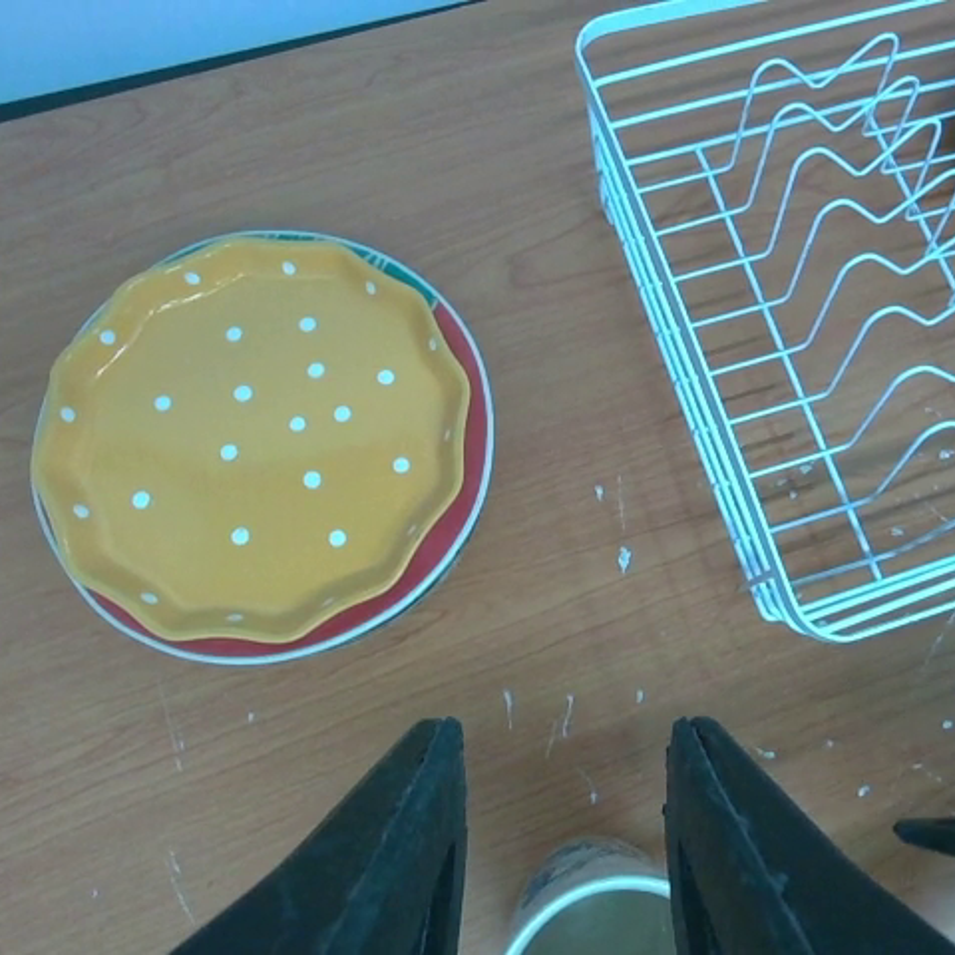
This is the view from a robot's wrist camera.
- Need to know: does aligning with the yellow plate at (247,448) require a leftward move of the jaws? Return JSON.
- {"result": true}
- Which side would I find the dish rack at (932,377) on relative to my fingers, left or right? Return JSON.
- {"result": "right"}
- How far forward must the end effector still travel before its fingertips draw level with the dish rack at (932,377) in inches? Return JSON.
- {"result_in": 14.2}
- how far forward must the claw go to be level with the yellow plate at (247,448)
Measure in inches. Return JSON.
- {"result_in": 10.4}
